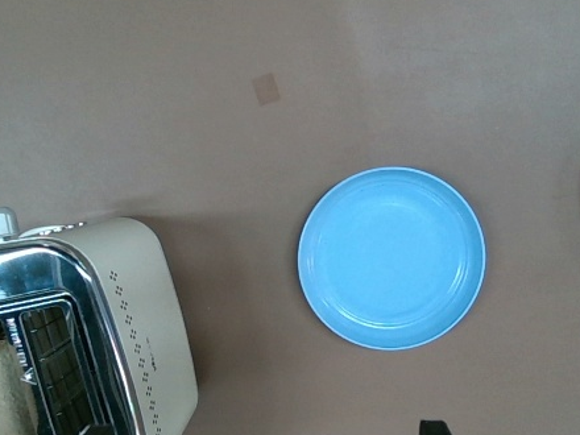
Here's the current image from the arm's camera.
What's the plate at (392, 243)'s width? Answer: roughly 19.8 cm
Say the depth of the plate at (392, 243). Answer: roughly 55.3 cm
